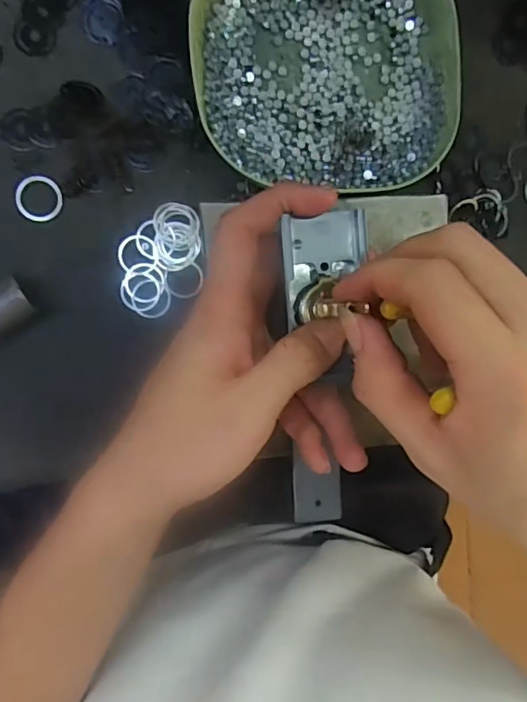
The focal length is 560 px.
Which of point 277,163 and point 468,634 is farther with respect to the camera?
point 468,634

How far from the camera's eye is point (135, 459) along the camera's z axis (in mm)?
251

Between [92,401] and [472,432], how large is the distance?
9.16 inches

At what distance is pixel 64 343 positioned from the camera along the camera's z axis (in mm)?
334

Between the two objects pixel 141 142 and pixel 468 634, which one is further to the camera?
pixel 468 634

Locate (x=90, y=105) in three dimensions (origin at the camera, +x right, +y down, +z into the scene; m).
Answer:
(-0.098, -0.140, 0.317)

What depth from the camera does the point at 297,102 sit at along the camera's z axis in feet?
1.08

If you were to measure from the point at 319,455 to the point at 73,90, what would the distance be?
0.24 meters

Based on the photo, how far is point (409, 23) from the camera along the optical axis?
1.091 feet

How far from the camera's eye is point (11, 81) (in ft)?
1.03

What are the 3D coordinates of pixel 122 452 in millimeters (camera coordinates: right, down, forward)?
(-64, 46, 254)

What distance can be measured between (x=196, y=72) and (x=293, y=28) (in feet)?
0.23

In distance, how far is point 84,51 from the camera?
0.32 meters

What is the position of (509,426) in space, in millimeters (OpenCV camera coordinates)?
(80, 24, 179)

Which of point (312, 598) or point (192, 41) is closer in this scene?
point (192, 41)

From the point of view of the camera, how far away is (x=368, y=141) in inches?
13.20

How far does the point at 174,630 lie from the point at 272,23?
14.53 inches

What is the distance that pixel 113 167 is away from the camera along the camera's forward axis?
0.32 meters

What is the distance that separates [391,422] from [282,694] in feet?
0.56

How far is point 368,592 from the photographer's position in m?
0.37

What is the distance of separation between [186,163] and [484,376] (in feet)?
0.73
